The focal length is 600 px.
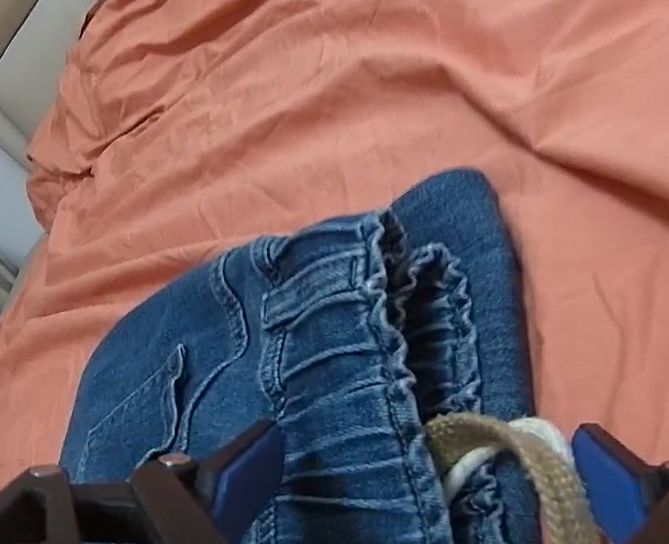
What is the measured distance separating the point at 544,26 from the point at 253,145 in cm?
24.9

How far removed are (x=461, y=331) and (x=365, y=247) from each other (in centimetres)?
4.2

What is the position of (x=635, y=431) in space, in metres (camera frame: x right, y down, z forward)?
(0.078, 0.043, 0.140)

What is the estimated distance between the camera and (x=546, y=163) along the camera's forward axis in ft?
0.721

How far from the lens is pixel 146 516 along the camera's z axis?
0.079m

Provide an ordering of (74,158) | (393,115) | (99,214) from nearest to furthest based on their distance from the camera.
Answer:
(393,115) < (99,214) < (74,158)

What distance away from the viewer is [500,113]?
0.794 feet

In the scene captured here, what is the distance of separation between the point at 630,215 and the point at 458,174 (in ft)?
0.239

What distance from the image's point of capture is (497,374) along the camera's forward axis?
0.174m

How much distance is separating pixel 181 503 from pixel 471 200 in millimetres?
167

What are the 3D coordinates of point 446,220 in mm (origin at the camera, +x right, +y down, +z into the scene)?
(41, -19, 219)

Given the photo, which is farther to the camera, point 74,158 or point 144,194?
point 74,158

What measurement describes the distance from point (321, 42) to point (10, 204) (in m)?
1.452

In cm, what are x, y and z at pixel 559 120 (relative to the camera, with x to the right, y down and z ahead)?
(8.7, -6.1, 22.0)

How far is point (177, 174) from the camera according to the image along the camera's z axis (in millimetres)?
559

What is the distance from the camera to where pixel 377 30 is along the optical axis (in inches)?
17.25

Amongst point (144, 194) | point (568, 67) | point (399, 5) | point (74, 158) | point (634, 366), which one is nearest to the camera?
point (634, 366)

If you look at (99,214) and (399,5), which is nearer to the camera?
(399,5)

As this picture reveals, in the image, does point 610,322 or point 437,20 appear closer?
point 610,322

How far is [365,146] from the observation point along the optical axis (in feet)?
1.082

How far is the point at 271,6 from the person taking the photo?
64.8 cm

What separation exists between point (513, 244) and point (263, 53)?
1.543 feet

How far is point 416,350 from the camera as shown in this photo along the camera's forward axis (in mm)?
187
